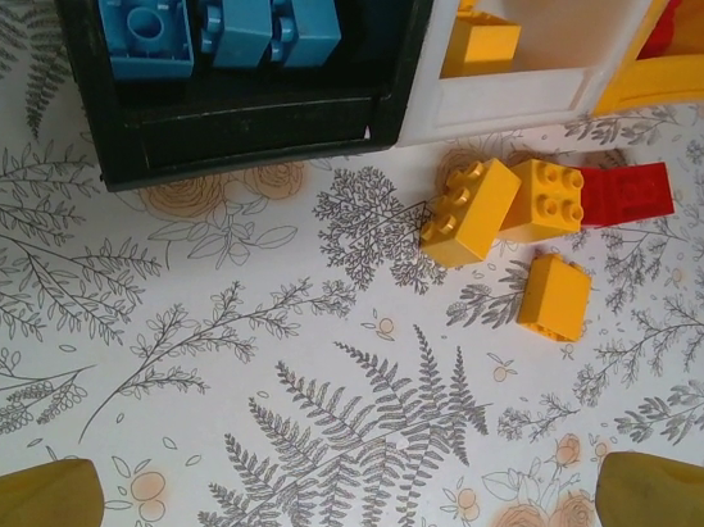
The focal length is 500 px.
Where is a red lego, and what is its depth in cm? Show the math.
Pixel: (627, 192)
Endpoints: (624, 167), (628, 222)
Apparent size = √((628 - 624)² + (222 - 167)²) = 55 px
Real size ≈ 3.2 cm
Depth = focal length · real size / apparent size = 500 · 3.2 / 55 = 29.1 cm
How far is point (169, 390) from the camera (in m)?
0.205
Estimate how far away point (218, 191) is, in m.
0.218
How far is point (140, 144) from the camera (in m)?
0.167
